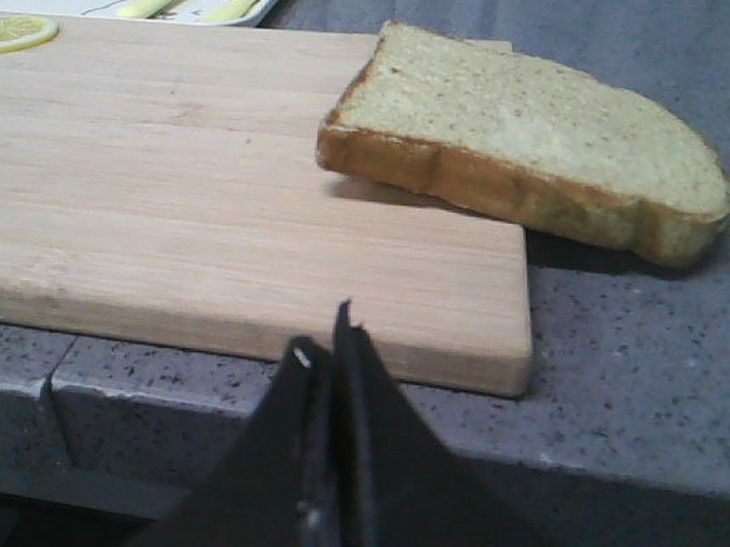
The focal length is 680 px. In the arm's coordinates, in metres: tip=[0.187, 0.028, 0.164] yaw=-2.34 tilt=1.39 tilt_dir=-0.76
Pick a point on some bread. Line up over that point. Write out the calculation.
Bread: pixel (512, 136)
Going straight down, the gripper lands at: (342, 525)
Offset right in the picture ≈ 0.065 m
Offset up in the picture ≈ 0.137 m
Picture right, in the arm's axes = (cos(yaw), sin(yaw)) = (cos(-2.34), sin(-2.34)) = (-0.696, -0.718)
Picture up, in the arm's axes = (-sin(yaw), cos(yaw)) = (0.718, -0.696)
Move = offset right · picture right + offset up · picture up = 0.065 · (-0.696, -0.718) + 0.137 · (0.718, -0.696) = (0.053, -0.142) m
New position = tip + move = (0.187, 0.028) + (0.053, -0.142) = (0.240, -0.114) m
Distance to move = √(0.053² + (-0.142)²) = 0.152 m
Lined up to begin with (within 0.02 m)? 0.152 ≥ 0.02, so no
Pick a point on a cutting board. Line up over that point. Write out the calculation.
Cutting board: pixel (115, 180)
Going straight down, the gripper lands at: (342, 525)
Offset right in the picture ≈ -0.081 m
Offset up in the picture ≈ 0.140 m
Picture right, in the arm's axes = (cos(yaw), sin(yaw)) = (cos(-2.34), sin(-2.34)) = (-0.696, -0.718)
Picture up, in the arm's axes = (-sin(yaw), cos(yaw)) = (0.718, -0.696)
Move = offset right · picture right + offset up · picture up = -0.081 · (-0.696, -0.718) + 0.140 · (0.718, -0.696) = (0.157, -0.039) m
New position = tip + move = (0.187, 0.028) + (0.157, -0.039) = (0.344, -0.011) m
Distance to move = √(0.157² + (-0.039)²) = 0.162 m
Lined up to begin with (within 0.02 m)? 0.162 ≥ 0.02, so no
